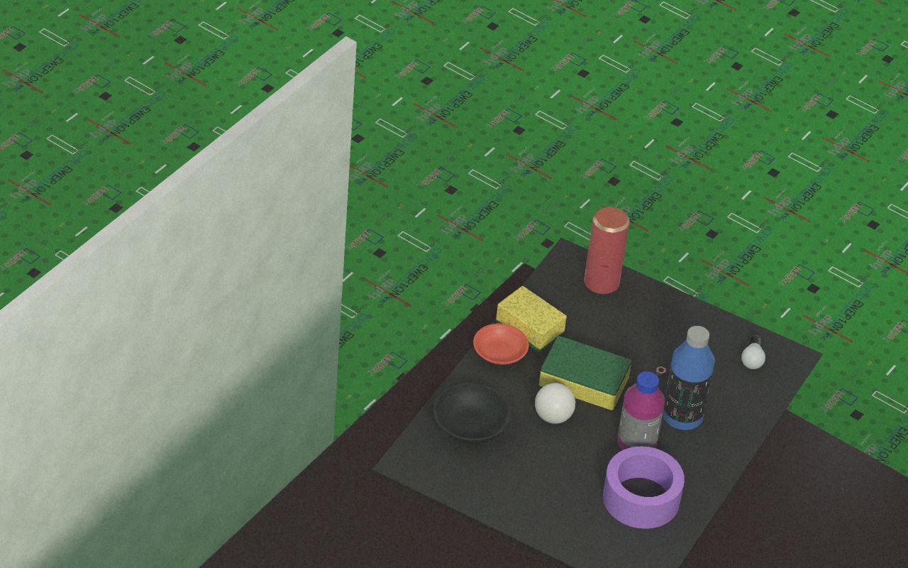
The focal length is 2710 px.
Query: Find the distance between the sponge at pixel column 586, row 372 and the bottle at pixel column 689, row 380. In feet, please.
Result: ~0.5 feet
Query: Estimate how far from the lens the can at pixel column 606, row 250 is. In feet, please.
Result: ~12.8 feet
Query: Determine whether the bottle at pixel column 689, row 380 is positioned at a distance of less than 20 feet from the camera. Write 1 for yes and 0 for no.
Result: 1
Query: How far back from the lens is the sponge at pixel column 586, row 372 (feet)?
Result: ~12.5 feet
